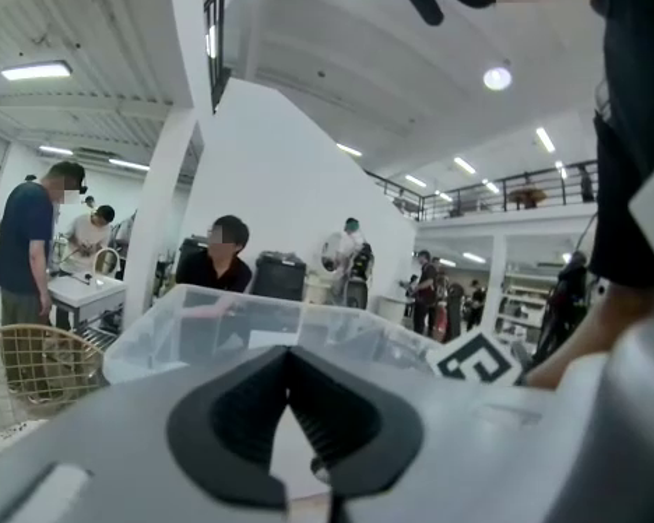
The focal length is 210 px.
Prompt: Say whether the bin @ (x=255, y=319) is located less than 1 metre from the camera that shot this.
A: Yes
B: No
Response: A

Prompt: At what distance from the camera does the spot at pixel (x=229, y=211) appear?
A: 2.5 metres
B: 1.5 metres
Response: A

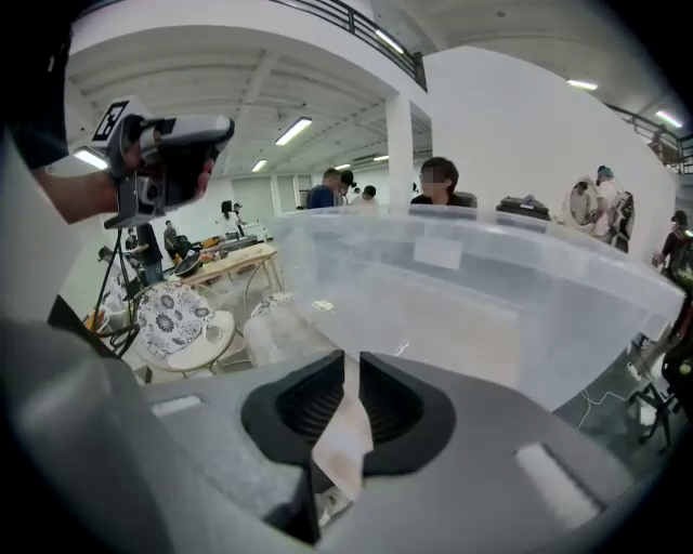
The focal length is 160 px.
Prompt: Say whether the spot at pixel (x=223, y=327) is located less than 1.5 metres from the camera that shot this.
A: No
B: Yes
Response: B

Prompt: At what distance from the camera does the spot at pixel (x=393, y=127) appear?
A: 0.8 metres
B: 1.6 metres
Response: B

